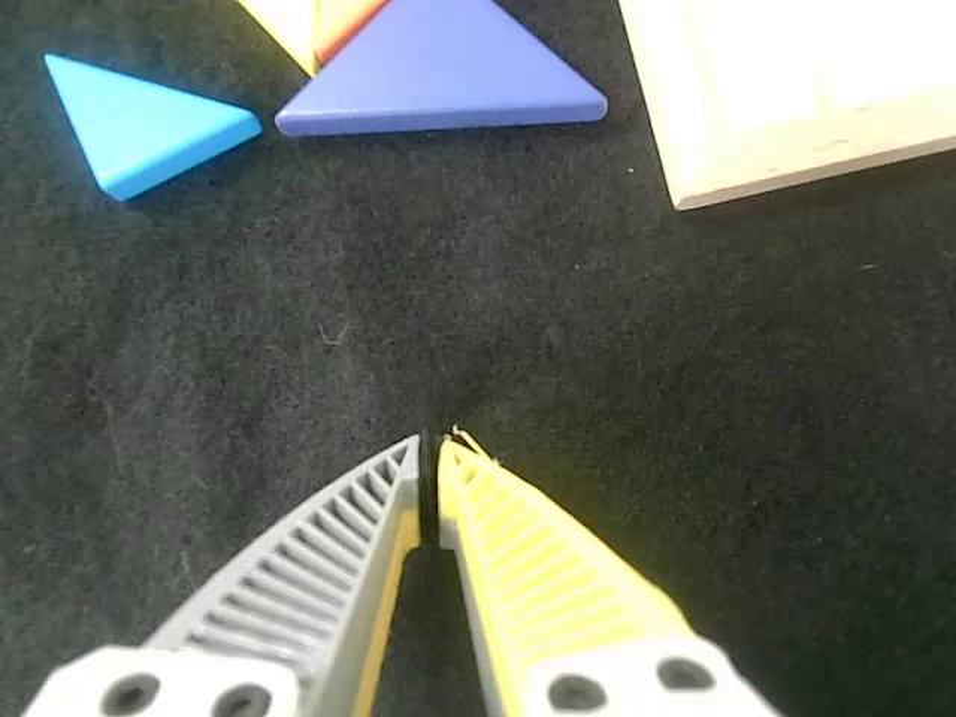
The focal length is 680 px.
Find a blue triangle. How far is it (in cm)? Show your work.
Position in the image: (141, 120)
Endpoints: (122, 200), (156, 84)
Apparent size = √((156 - 122)² + (200 - 84)²) = 121 px
Real size ≈ 2.5 cm
Depth = focal length · real size / apparent size = 680 · 2.5 / 121 = 14.0 cm
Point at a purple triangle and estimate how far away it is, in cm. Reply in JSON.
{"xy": [444, 76], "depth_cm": 13.4}
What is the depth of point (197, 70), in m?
0.147
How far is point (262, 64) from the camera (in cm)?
14.6
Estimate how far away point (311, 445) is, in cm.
13.8
